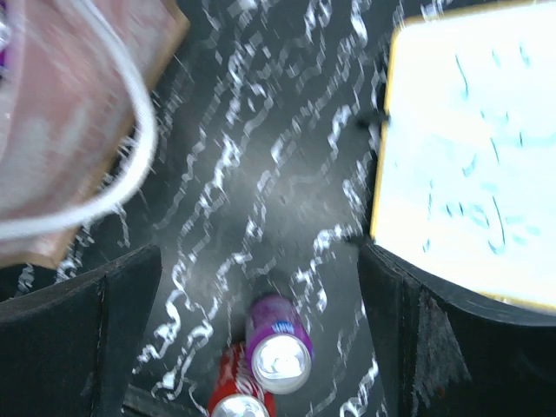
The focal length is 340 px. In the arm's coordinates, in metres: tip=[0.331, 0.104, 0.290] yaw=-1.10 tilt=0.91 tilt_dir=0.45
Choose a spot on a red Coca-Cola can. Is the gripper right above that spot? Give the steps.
Red Coca-Cola can: pixel (238, 395)
Spot straight below the gripper: (258, 231)
Error right in the image ≈ -0.018 m
Error up in the image ≈ -0.147 m
Image right, in the arm's axes = (cos(yaw), sin(yaw)) = (cos(-1.10), sin(-1.10)) = (0.454, -0.891)
Image up, in the arm's axes = (-sin(yaw), cos(yaw)) = (0.891, 0.454)
Move = error right * image right + error up * image up = -0.018 * (0.454, -0.891) + (-0.147) * (0.891, 0.454) = (-0.139, -0.051) m
Target = tip + move = (0.331, 0.104) + (-0.139, -0.051) = (0.192, 0.053) m
Length of the move = sqrt((-0.139)^2 + (-0.051)^2) = 0.148 m
Lined up (within 0.02 m)? 0.148 >= 0.02, so no
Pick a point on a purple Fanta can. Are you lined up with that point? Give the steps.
Purple Fanta can: pixel (279, 354)
Spot straight below the gripper: (258, 231)
Error right in the image ≈ 0.018 m
Error up in the image ≈ -0.108 m
Image right, in the arm's axes = (cos(yaw), sin(yaw)) = (cos(-1.10), sin(-1.10)) = (0.454, -0.891)
Image up, in the arm's axes = (-sin(yaw), cos(yaw)) = (0.891, 0.454)
Move = error right * image right + error up * image up = 0.018 * (0.454, -0.891) + (-0.108) * (0.891, 0.454) = (-0.088, -0.065) m
Target = tip + move = (0.331, 0.104) + (-0.088, -0.065) = (0.243, 0.039) m
Length of the move = sqrt((-0.088)^2 + (-0.065)^2) = 0.109 m
Lined up (within 0.02 m)? 0.109 >= 0.02, so no
